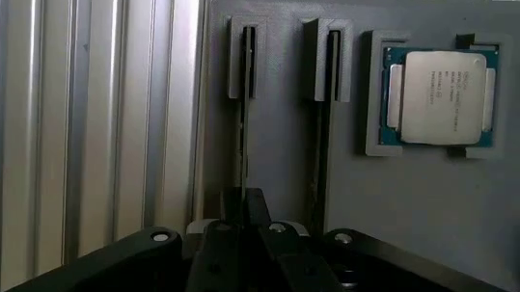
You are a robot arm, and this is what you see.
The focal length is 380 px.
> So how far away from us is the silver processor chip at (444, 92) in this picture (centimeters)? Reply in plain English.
The estimated depth of the silver processor chip at (444, 92) from the camera is 16.9 cm.
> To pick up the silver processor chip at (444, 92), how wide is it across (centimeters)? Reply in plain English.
The width of the silver processor chip at (444, 92) is 3.7 cm.
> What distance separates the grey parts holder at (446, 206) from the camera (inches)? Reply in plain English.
In this image, the depth of the grey parts holder at (446, 206) is roughly 7.3 in.
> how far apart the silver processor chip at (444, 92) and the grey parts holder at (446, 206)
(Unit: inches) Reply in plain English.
The grey parts holder at (446, 206) lies at a distance from the silver processor chip at (444, 92) of about 2.4 in.
